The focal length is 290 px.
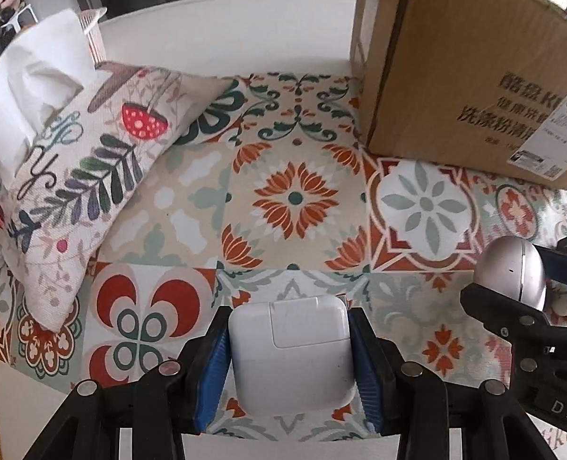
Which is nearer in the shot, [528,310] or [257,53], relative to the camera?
[528,310]

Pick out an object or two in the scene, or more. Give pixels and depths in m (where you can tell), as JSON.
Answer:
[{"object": "large cardboard box", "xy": [482, 76], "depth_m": 0.119}, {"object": "printed cushion", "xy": [80, 185], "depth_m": 0.147}, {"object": "white tabletop", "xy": [246, 29], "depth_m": 0.305}, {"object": "white tissue", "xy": [39, 76]}, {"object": "white square charger", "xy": [291, 354], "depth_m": 0.093}]

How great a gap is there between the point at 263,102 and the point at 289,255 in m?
0.143

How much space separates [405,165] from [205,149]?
153 millimetres

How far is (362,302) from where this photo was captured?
0.163 m

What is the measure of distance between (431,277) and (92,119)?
24.5 cm

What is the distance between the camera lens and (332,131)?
8.62 inches

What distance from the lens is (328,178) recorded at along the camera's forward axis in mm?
200

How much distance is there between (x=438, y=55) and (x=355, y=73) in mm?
137

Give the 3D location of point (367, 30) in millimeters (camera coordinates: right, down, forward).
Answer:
(61, -149, 172)

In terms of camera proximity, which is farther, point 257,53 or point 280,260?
point 257,53

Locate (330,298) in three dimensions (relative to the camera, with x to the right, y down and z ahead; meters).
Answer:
(0.017, 0.024, 0.101)

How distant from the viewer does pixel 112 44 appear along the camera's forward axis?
33.2 centimetres

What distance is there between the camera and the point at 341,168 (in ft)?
0.667

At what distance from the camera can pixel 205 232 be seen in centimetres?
18.5

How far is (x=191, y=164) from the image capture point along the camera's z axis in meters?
0.209

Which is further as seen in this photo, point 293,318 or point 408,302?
point 408,302

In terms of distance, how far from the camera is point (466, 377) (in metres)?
0.138
